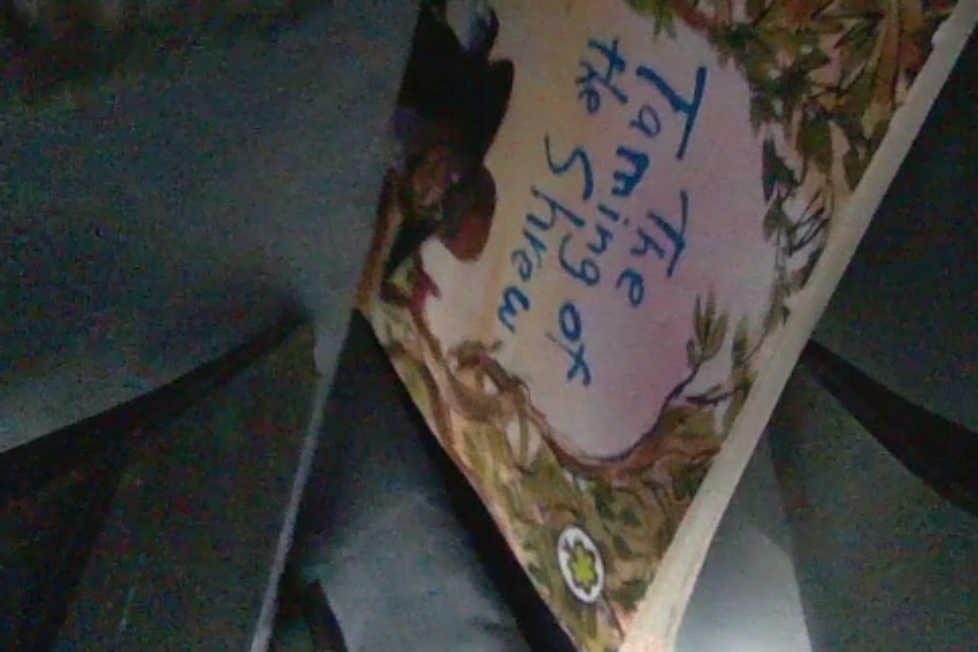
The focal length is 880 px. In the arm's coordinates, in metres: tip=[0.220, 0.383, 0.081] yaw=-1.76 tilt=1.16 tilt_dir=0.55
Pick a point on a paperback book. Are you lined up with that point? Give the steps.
Paperback book: pixel (646, 239)
Spot straight below the gripper: (534, 345)
Error right in the image ≈ 0.014 m
Error up in the image ≈ 0.019 m
Image right, in the arm's axes = (cos(yaw), sin(yaw)) = (cos(-1.76), sin(-1.76)) = (-0.188, -0.982)
Image up, in the arm's axes = (-sin(yaw), cos(yaw)) = (0.982, -0.188)
Move = error right · image right + error up · image up = 0.014 · (-0.188, -0.982) + 0.019 · (0.982, -0.188) = (0.016, -0.017) m
New position = tip + move = (0.220, 0.383) + (0.016, -0.017) = (0.236, 0.366) m
Distance to move = √(0.016² + (-0.017)²) = 0.023 m
Lined up (within 0.02 m)? 0.023 ≥ 0.02, so no
